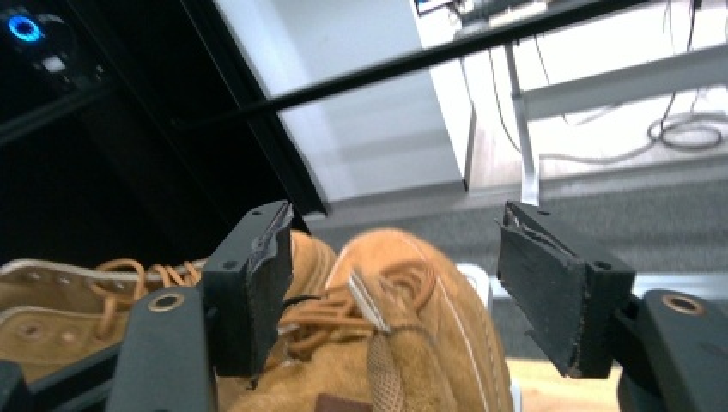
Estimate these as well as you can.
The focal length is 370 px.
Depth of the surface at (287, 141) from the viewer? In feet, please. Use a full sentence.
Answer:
The surface at (287, 141) has a depth from the camera of 5.7 feet.
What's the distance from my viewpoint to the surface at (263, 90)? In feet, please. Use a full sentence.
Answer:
From the lens, the surface at (263, 90) is about 5.4 feet away.
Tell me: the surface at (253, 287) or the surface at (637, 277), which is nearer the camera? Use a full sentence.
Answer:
Of the two, the surface at (253, 287) and the surface at (637, 277), the one nearest the camera is the surface at (253, 287).
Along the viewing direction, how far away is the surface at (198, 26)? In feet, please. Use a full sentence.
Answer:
The distance from the camera to the surface at (198, 26) is 3.6 feet.
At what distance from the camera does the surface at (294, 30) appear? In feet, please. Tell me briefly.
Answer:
The depth of the surface at (294, 30) is 4.9 feet.
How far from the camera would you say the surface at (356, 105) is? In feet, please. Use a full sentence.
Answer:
From the viewpoint of this photo, the surface at (356, 105) is 5.2 feet away.
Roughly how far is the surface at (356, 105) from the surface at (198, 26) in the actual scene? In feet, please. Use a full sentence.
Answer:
Between the surface at (356, 105) and the surface at (198, 26), the distance is 2.2 feet.
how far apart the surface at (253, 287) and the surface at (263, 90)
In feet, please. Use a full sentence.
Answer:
The actual distance between the surface at (253, 287) and the surface at (263, 90) is close to 5.7 feet.
